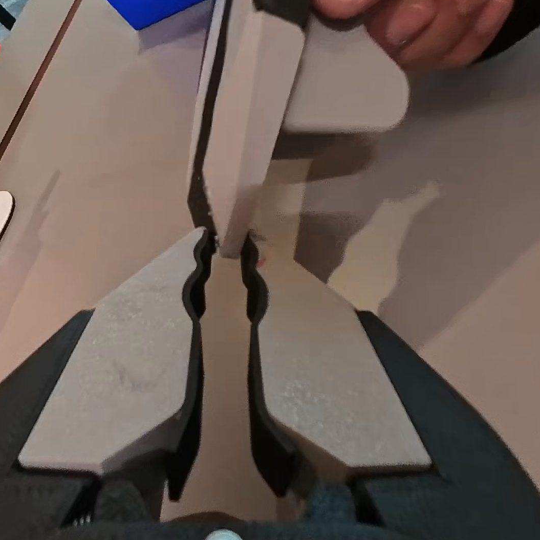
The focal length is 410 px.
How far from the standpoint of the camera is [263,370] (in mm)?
80

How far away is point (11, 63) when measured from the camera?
0.506m

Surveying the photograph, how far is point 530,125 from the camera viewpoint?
0.180 meters

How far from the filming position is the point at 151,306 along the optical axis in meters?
0.094

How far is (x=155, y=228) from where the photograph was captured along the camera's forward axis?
25.4 centimetres

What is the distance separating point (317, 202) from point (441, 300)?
76 mm

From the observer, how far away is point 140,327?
0.087m

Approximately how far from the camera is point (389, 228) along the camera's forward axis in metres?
0.187

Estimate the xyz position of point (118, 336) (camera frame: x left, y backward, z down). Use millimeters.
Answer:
(33, -85, 14)

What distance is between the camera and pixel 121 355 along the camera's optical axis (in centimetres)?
8.0

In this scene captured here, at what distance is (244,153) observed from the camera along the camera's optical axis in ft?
0.373

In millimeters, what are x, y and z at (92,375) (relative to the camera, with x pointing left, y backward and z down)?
(34, -75, 20)

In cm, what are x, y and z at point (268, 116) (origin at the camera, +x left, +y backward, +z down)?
(0.1, -11.2, -4.1)
